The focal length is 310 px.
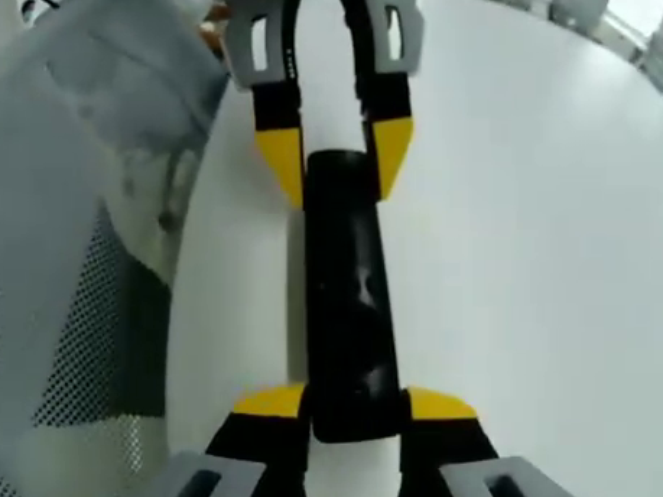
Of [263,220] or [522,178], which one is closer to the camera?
[263,220]

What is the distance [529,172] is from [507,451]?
8.05 inches

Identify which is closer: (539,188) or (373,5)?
(373,5)

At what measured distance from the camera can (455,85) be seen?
0.258 meters

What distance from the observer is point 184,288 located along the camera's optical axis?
0.157 meters

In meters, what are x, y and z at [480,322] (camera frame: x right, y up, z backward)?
(0.081, -0.042, -0.151)

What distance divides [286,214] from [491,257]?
0.128 metres

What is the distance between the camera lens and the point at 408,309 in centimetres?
15.5

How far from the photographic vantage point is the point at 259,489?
0.049m

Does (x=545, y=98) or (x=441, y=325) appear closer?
(x=441, y=325)

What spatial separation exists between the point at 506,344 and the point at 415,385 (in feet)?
0.190

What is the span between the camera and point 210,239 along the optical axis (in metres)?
0.172

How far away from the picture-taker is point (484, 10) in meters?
0.430

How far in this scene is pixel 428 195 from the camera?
190 mm

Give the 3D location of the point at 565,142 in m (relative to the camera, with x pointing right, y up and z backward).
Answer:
(0.236, 0.106, -0.230)

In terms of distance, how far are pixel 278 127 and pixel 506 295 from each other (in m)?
0.156

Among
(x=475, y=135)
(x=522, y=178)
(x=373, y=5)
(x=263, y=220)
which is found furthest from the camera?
(x=475, y=135)

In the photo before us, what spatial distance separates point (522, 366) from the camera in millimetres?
138

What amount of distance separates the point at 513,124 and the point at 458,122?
63 millimetres

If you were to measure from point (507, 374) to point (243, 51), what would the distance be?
211 millimetres

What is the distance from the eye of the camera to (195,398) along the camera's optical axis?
131mm

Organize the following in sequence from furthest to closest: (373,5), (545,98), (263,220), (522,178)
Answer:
1. (545,98)
2. (522,178)
3. (263,220)
4. (373,5)

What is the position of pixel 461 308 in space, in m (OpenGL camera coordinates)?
(0.071, -0.034, -0.155)
